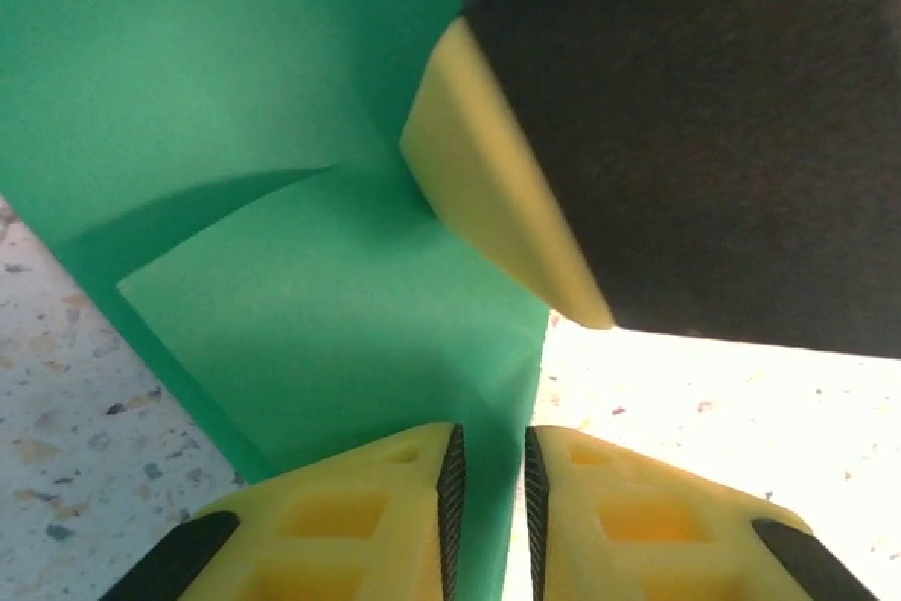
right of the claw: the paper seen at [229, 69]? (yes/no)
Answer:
No
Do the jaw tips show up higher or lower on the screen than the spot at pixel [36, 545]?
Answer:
Higher
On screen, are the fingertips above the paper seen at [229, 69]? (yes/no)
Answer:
No
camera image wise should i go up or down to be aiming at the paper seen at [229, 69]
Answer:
Up
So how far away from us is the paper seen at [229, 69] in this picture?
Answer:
~3.4 inches
